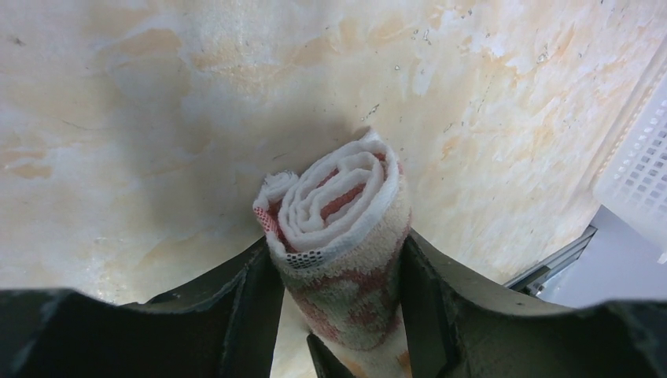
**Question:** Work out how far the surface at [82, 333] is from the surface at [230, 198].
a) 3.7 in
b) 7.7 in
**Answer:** a

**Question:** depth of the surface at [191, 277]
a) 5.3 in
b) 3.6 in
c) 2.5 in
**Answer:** a

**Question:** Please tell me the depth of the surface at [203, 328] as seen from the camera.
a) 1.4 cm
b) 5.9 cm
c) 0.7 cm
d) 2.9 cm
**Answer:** b

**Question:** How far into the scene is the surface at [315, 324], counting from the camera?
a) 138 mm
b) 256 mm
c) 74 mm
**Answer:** a

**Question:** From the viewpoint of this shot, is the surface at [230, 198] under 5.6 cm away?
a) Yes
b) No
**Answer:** b

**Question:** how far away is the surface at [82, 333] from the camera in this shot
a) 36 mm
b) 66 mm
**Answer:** a

